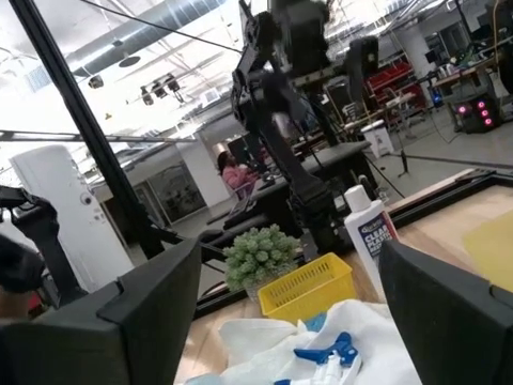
As the gripper's camera sees it, which way, up or down, to aim at the sponge-filled small yellow basket at 285,308?
In the picture, down.
how far ahead of the gripper tips is the sponge-filled small yellow basket at 285,308 along its axis
Report lengths in centimetres.
Roughly 33.7 centimetres ahead of the tips.
